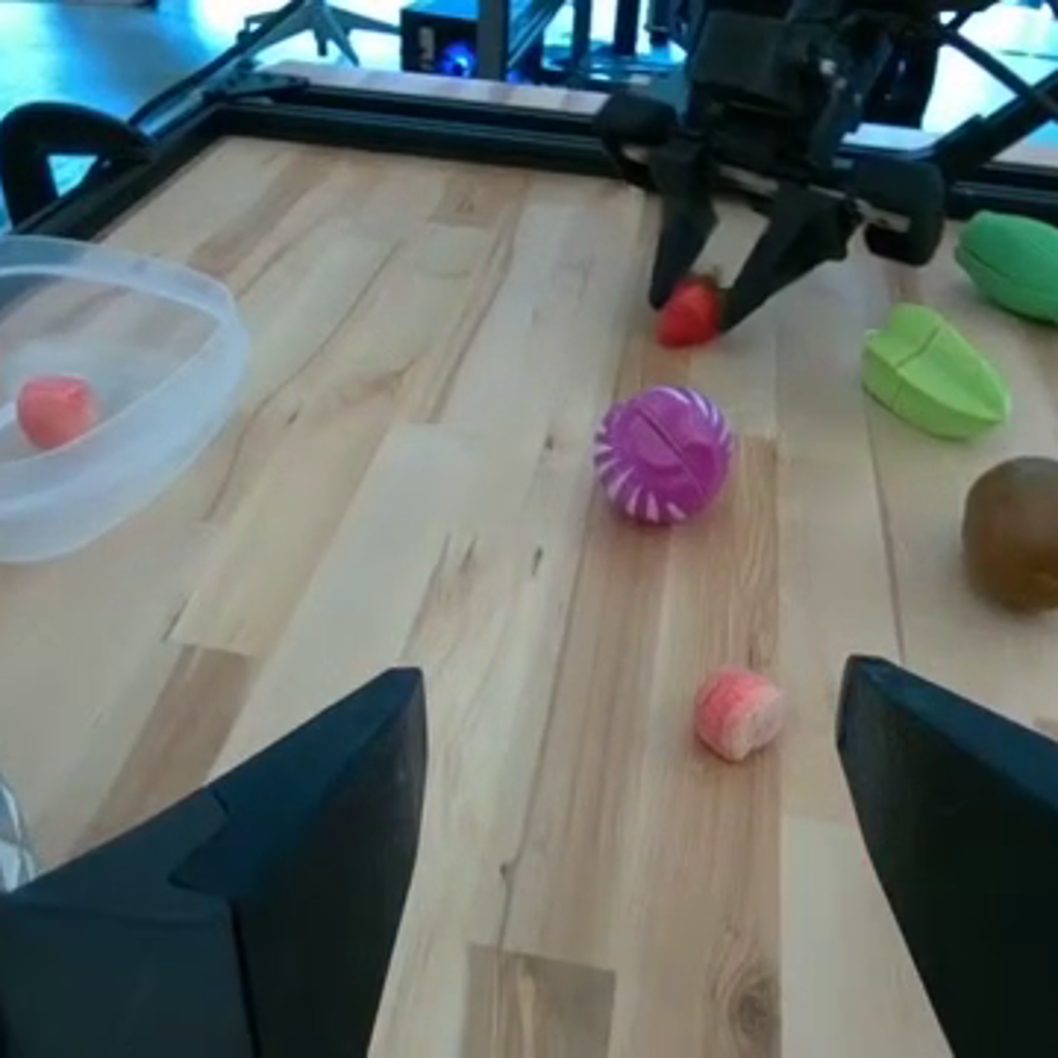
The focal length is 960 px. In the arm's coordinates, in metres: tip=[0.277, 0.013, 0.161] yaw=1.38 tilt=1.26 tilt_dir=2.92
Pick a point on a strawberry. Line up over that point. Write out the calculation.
Strawberry: at (689, 312)
Going straight down, the gripper lands: below the picture
Offset right in the picture ≈ 0.075 m
Offset up in the picture ≈ 0.385 m
Picture right, in the arm's axes = (cos(yaw), sin(yaw)) = (cos(1.38), sin(1.38)) = (0.190, 0.982)
Picture up, in the arm's axes = (-sin(yaw), cos(yaw)) = (-0.982, 0.190)
Move = offset right · picture right + offset up · picture up = 0.075 · (0.190, 0.982) + 0.385 · (-0.982, 0.190) = (-0.364, 0.147) m
Target = tip + move = (0.277, 0.013) + (-0.364, 0.147) = (-0.087, 0.160) m
Distance to move = √((-0.364)² + 0.147²) = 0.393 m
Lined up before the move (within 0.02 m)? 0.393 ≥ 0.02, so no
